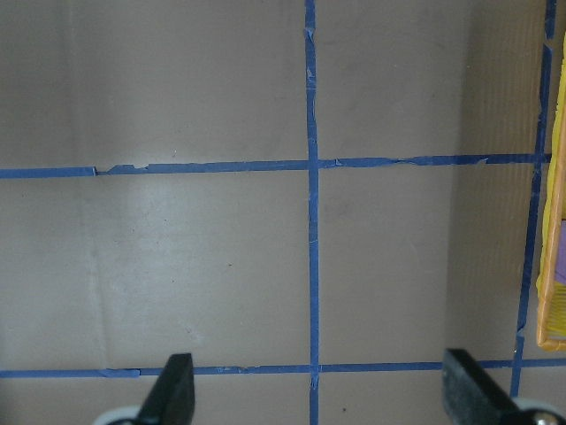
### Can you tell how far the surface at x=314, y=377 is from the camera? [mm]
approx. 479 millimeters

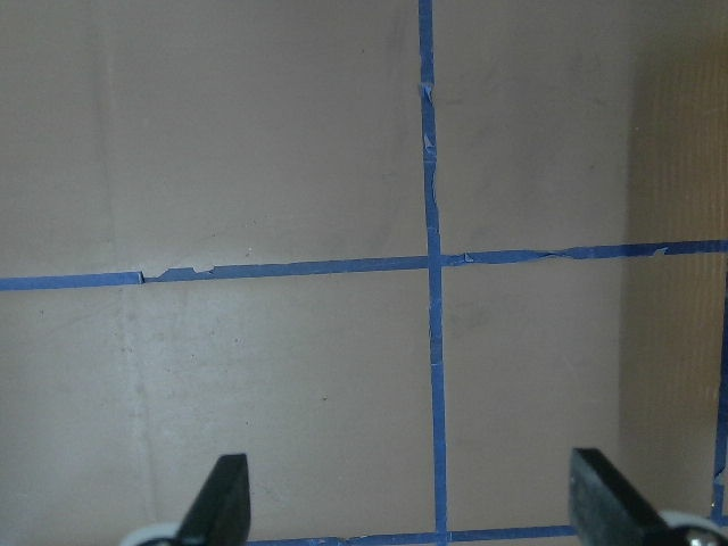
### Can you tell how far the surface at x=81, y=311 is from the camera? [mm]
approx. 417 millimeters

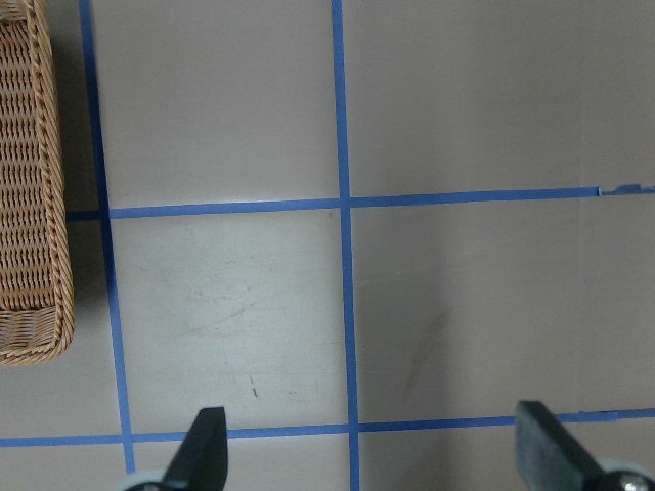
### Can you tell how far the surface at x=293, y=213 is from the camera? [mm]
approx. 471 millimeters

